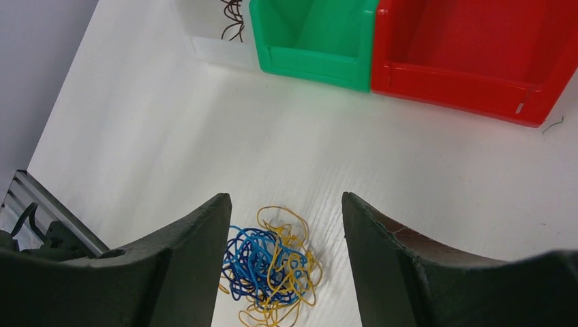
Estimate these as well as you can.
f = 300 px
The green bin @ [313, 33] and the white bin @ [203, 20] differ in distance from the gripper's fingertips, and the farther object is the white bin.
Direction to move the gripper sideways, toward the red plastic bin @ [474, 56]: right.
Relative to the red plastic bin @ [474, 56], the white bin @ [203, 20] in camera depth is farther.
